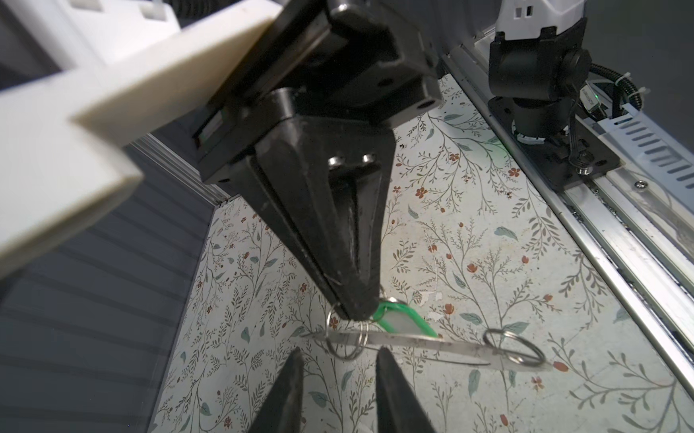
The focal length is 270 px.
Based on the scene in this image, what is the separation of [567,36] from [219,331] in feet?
2.12

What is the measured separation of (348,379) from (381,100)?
34.0cm

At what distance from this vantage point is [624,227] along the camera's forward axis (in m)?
0.29

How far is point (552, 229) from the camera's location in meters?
0.32

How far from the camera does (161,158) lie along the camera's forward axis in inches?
27.74

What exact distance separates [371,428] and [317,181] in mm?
324

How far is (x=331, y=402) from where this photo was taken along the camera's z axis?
346mm

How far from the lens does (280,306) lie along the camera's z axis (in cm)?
46.9

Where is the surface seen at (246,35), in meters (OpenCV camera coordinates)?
(-0.030, -0.051, 0.078)

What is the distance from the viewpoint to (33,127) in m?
0.05

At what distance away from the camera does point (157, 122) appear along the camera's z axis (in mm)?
83

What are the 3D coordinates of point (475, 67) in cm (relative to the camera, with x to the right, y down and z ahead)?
(25.4, -27.5, 53.3)

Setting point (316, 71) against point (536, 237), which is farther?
point (536, 237)

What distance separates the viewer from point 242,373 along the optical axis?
43.7 cm

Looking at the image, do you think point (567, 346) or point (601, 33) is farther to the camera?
point (601, 33)

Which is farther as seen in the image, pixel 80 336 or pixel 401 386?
pixel 80 336
